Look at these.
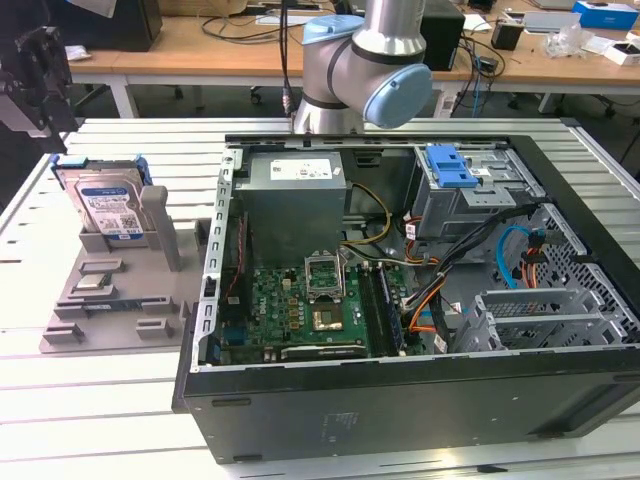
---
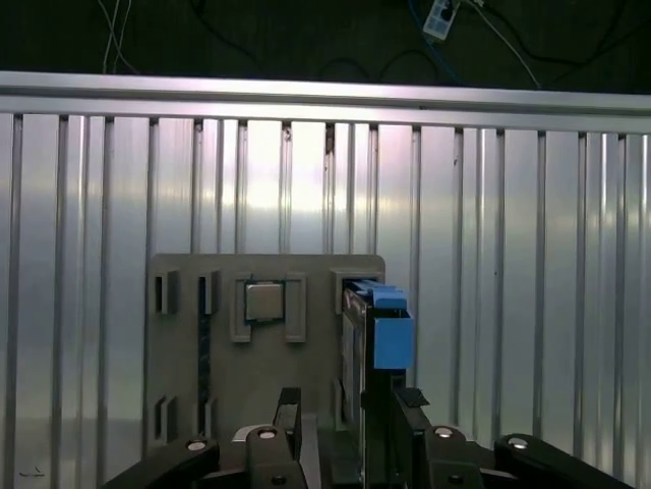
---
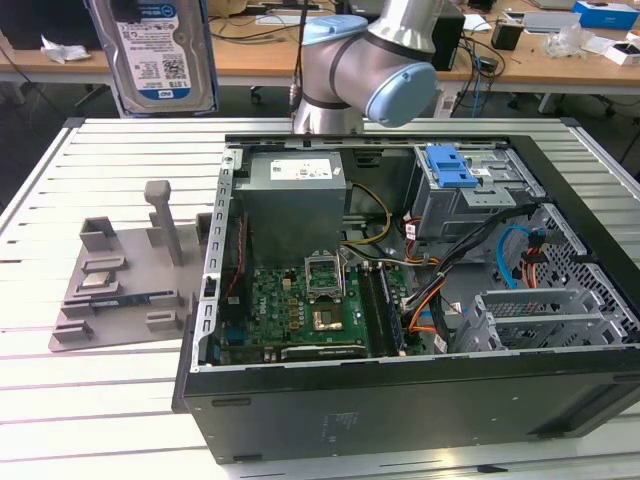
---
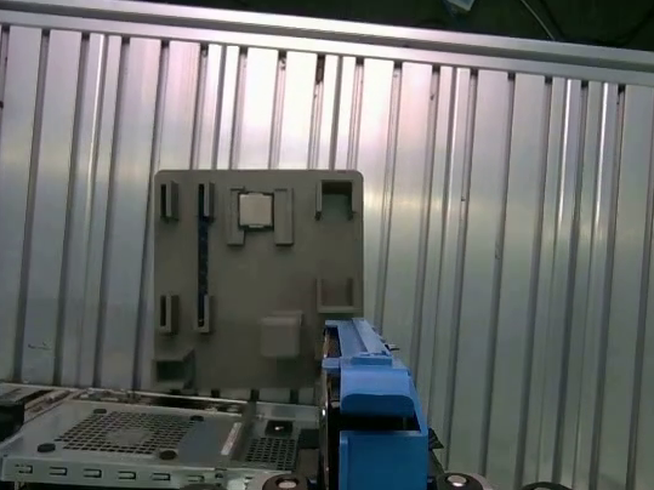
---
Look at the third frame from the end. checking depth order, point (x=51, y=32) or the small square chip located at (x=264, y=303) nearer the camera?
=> the small square chip located at (x=264, y=303)
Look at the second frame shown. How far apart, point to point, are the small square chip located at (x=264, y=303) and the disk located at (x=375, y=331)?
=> approx. 6.3 inches
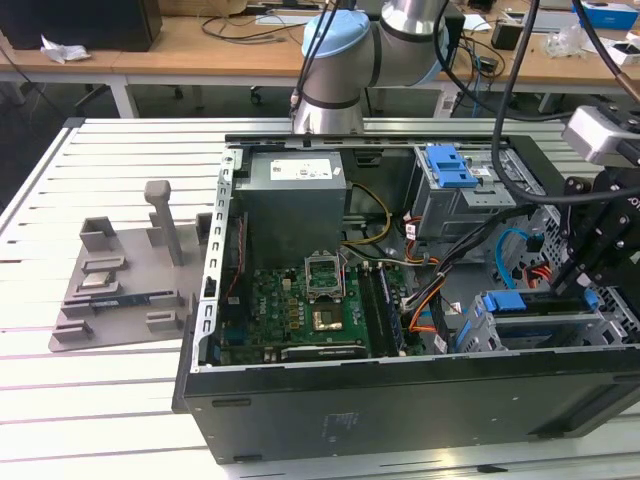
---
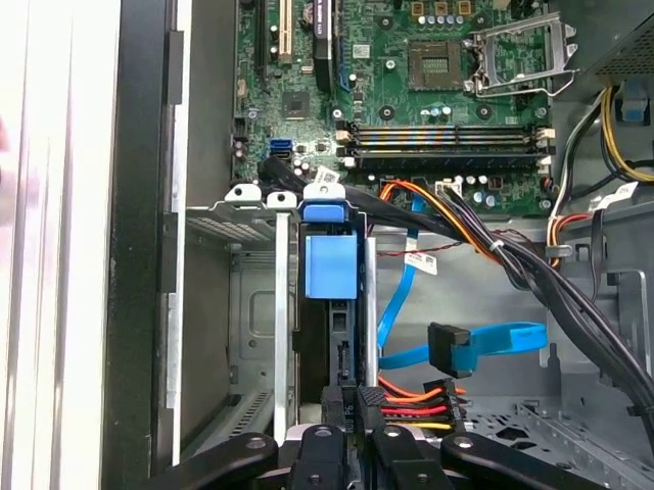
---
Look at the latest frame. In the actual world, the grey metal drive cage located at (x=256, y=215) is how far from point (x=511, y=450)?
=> approx. 5.4 inches
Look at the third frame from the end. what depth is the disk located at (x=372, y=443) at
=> approx. 4.4 inches
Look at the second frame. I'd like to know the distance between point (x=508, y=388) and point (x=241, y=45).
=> approx. 46.6 inches
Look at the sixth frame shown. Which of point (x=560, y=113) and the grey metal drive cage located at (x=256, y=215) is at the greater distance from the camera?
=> point (x=560, y=113)
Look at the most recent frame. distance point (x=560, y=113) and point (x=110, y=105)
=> approx. 14.7 inches
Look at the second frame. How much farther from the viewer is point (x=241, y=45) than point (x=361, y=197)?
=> approx. 32.6 inches
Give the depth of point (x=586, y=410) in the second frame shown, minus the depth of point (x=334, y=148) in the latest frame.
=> 2.5 inches
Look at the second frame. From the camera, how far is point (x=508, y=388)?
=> approx. 14.7 inches
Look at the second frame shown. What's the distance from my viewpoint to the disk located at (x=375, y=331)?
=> approx. 8.2 inches
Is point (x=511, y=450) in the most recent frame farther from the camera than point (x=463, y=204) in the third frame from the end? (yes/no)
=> no
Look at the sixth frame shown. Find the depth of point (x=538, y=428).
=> approx. 10.4 inches
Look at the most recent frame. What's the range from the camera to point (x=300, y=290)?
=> approx. 6.7 inches
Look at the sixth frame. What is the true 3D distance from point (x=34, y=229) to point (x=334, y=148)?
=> approx. 10.3 inches
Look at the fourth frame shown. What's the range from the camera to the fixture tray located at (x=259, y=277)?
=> approx. 18.9 inches
